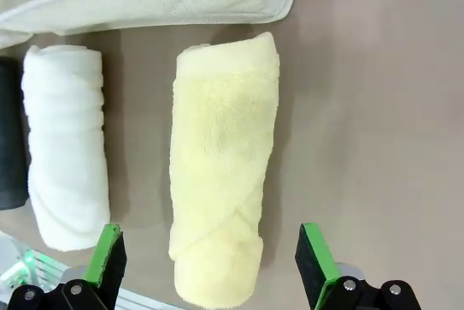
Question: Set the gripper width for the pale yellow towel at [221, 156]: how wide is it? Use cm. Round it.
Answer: ~7 centimeters

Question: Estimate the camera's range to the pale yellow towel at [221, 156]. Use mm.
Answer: ~216 millimeters

